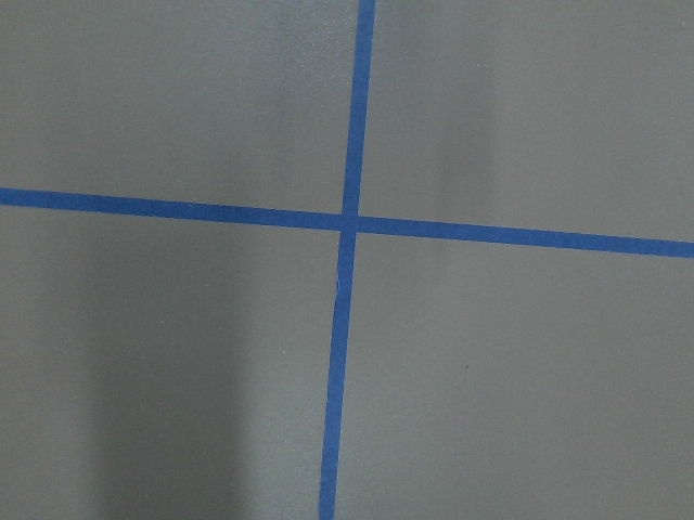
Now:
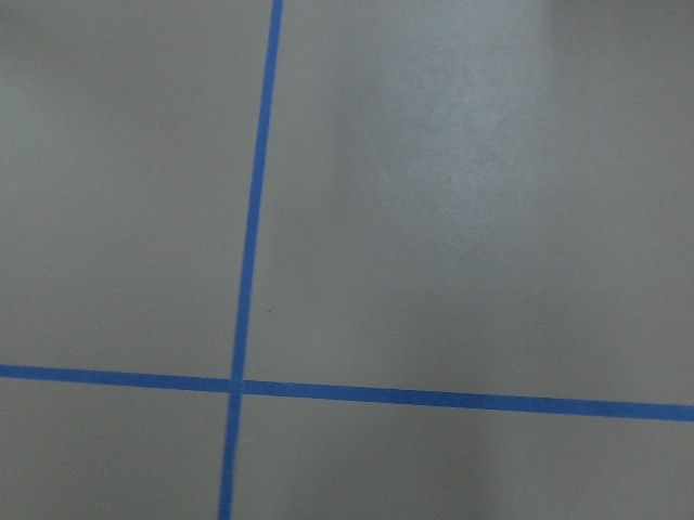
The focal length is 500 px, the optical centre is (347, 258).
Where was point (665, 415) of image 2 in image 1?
[172, 212]
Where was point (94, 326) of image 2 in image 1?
out of view
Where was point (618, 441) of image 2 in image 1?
[120, 239]
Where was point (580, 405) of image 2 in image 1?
[83, 200]
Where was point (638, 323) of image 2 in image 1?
[157, 111]
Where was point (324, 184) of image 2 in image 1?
out of view
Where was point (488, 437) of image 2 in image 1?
out of view
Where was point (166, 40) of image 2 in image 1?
out of view
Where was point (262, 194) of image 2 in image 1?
out of view
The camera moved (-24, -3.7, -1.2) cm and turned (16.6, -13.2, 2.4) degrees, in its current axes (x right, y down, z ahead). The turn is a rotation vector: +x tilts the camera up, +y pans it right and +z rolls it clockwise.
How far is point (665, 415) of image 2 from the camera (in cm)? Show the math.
Same point in image 1: (172, 212)
Lens distortion: small
Without the rotation = (172, 212) rotated by (-16.6, 13.2, -2.4) degrees = (294, 362)
Parallax in x = 294 - 665 = -371 px
Pixels from centre = 294 - 347 = -53 px
Depth = (focal length * move right - pixels from centre * move ahead) / parallax = (500 * (-24) - (-53) * (-1.2)) / (-371) = (-12000 - 63.6) / (-371) = -12063.6 / (-371) = 32.5 cm
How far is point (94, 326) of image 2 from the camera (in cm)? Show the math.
Same point in image 1: out of view, so can't triangulate
Estimated depth ≈ 40.6 cm
